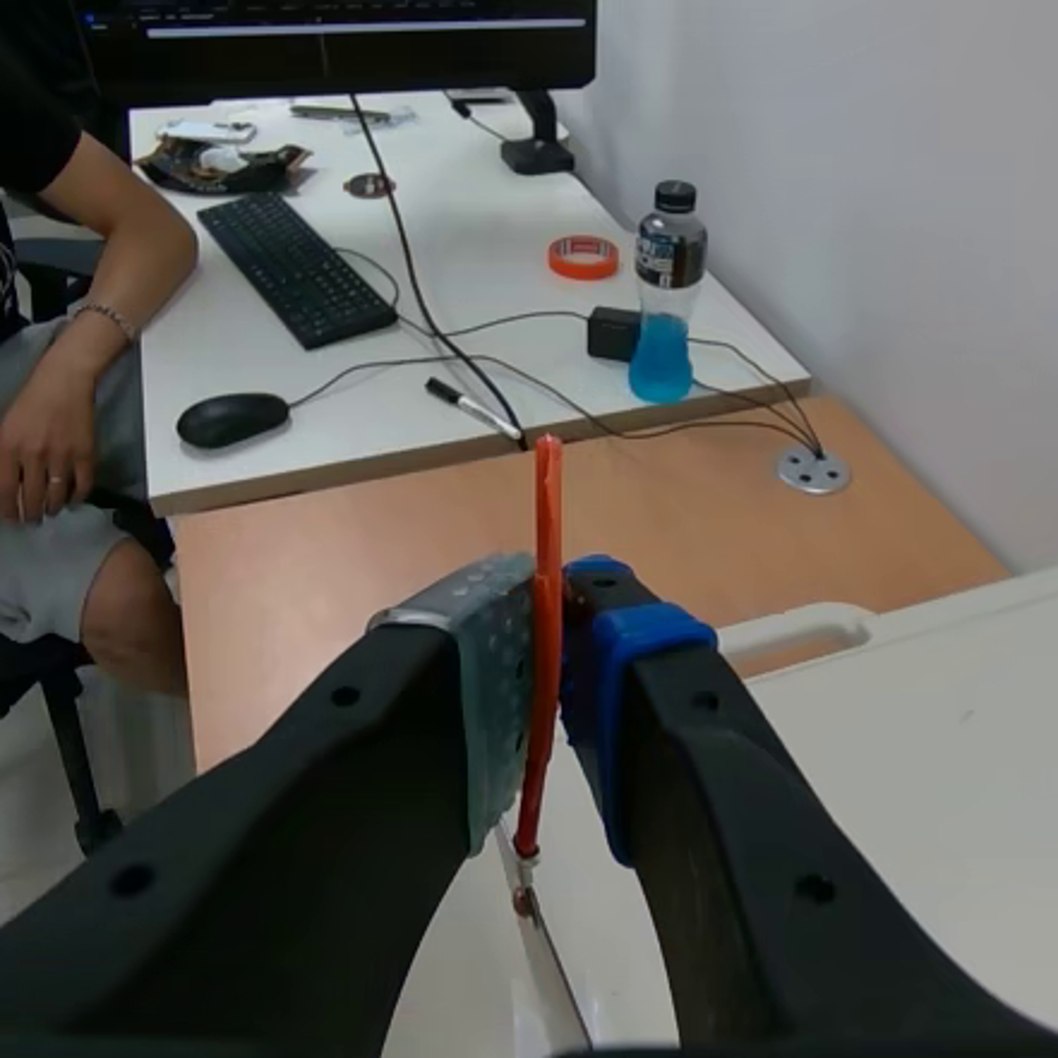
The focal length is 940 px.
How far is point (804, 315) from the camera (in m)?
1.066
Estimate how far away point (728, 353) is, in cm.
106.8
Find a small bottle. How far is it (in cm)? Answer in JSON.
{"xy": [675, 241], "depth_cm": 87.8}
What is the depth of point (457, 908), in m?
0.369
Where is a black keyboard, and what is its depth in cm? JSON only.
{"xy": [325, 301], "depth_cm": 107.4}
